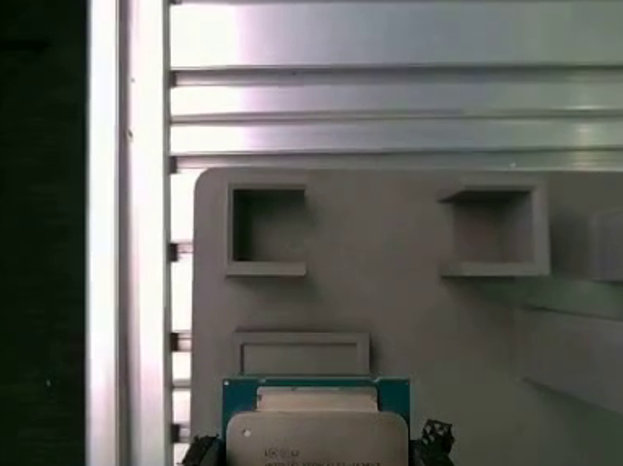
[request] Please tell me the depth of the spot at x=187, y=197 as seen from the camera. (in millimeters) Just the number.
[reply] 289
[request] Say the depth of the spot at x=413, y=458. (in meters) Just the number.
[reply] 0.150
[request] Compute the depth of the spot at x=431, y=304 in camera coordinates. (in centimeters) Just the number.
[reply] 28.5
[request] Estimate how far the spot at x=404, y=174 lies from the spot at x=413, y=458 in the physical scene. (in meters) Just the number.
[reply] 0.159
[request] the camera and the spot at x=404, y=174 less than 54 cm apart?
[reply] yes
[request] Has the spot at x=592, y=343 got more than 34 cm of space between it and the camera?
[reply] no
